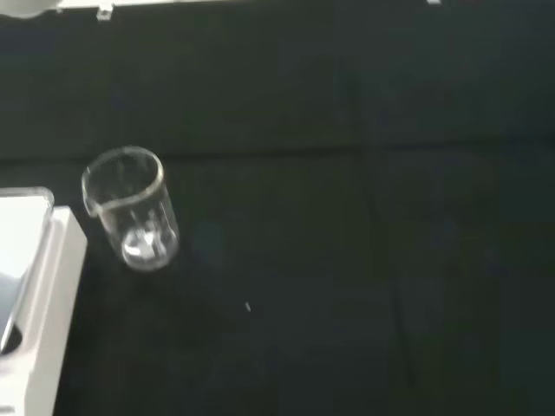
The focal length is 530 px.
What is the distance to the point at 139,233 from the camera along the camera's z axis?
18.66 inches

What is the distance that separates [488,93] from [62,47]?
1.905 feet

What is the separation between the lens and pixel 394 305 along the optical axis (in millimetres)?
478

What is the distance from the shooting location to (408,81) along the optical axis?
68.8cm

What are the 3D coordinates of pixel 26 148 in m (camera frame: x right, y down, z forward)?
(-0.296, -0.070, 0.624)

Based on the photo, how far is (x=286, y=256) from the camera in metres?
0.52

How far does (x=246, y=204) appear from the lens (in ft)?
1.83

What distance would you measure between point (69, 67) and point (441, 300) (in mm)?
567

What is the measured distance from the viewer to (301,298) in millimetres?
485

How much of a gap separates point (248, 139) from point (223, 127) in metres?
0.04

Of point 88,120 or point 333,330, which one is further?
point 88,120

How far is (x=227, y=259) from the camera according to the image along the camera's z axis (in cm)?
51.5

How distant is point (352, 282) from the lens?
495 mm

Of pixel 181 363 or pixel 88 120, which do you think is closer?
pixel 181 363

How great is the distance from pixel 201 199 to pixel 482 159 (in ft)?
1.03

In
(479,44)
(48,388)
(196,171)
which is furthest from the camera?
(479,44)

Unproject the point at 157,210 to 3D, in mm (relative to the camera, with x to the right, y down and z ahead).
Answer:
(-108, 1, 469)

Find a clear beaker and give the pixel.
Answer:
(131, 208)
